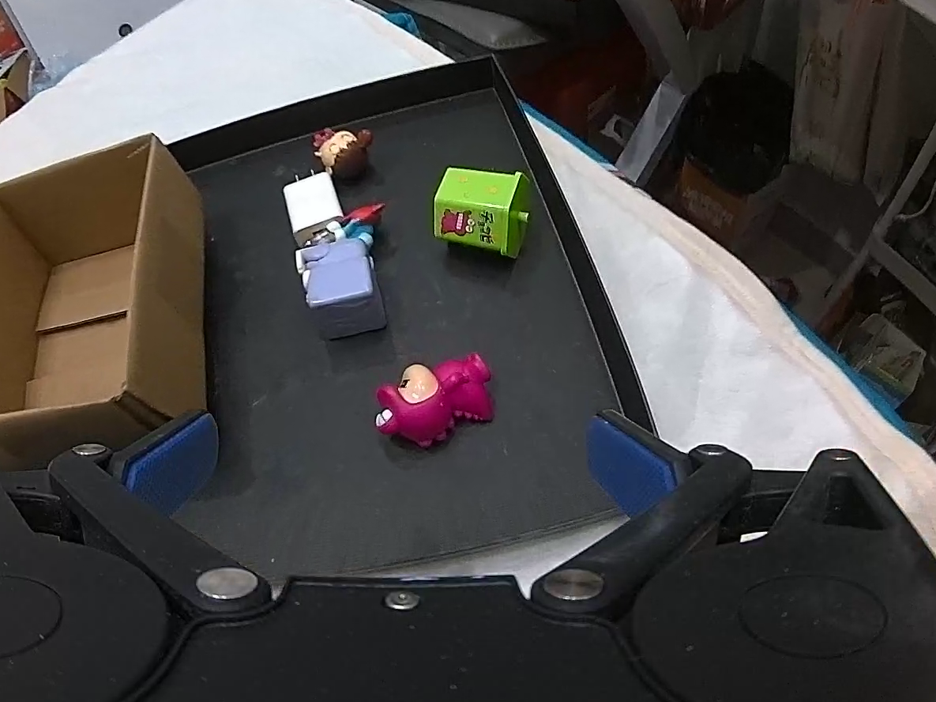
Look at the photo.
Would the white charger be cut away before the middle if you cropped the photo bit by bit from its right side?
no
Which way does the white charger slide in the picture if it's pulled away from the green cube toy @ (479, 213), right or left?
left
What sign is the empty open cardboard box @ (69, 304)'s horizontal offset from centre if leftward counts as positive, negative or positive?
positive
